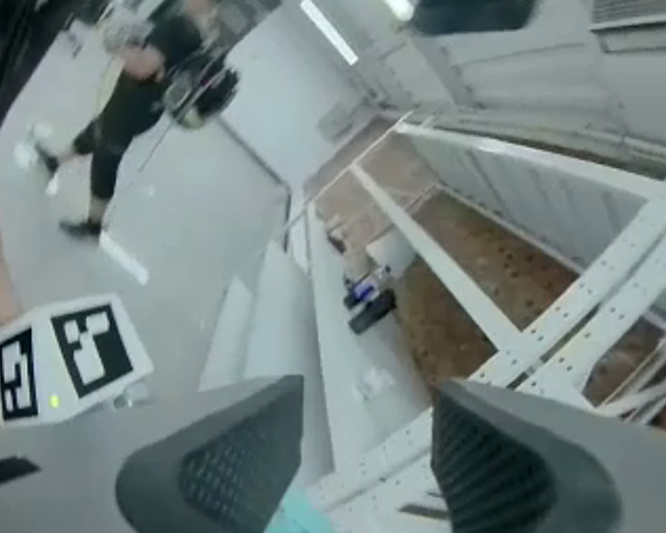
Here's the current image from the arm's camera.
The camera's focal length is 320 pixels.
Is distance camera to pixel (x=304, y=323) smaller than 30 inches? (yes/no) No
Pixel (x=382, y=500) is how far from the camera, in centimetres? 55.1 centimetres
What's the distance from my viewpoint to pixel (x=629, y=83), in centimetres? 91.6 centimetres
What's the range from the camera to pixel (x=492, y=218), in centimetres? 168.3 centimetres
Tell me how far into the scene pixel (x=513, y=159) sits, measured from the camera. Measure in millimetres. 976 millimetres
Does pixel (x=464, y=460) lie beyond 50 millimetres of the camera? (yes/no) Yes
